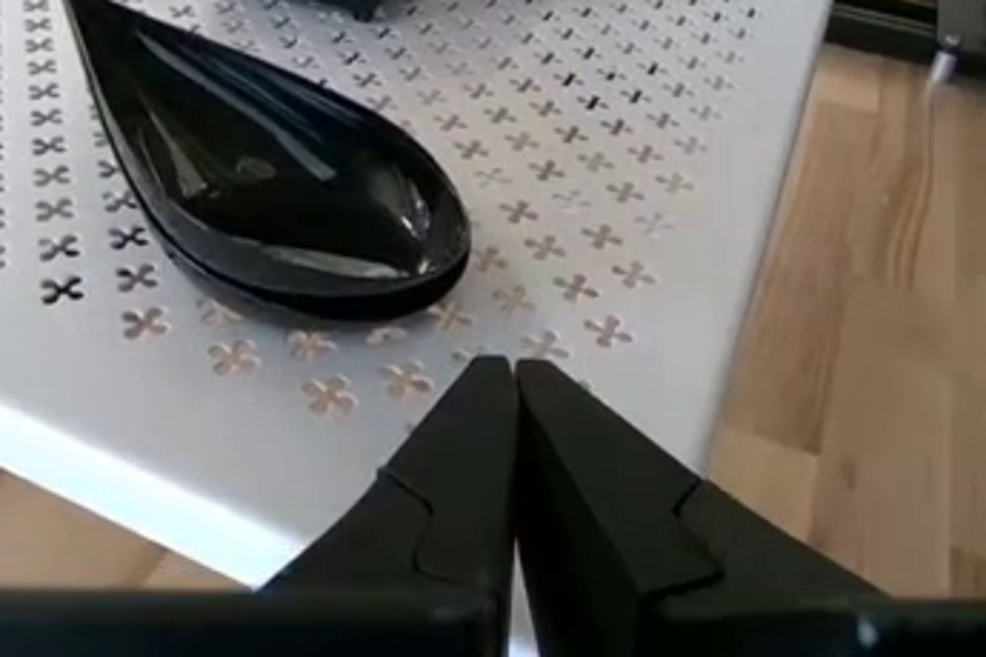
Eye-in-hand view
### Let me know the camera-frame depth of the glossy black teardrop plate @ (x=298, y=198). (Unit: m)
About 0.16 metres.

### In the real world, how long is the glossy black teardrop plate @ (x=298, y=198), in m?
around 0.07 metres

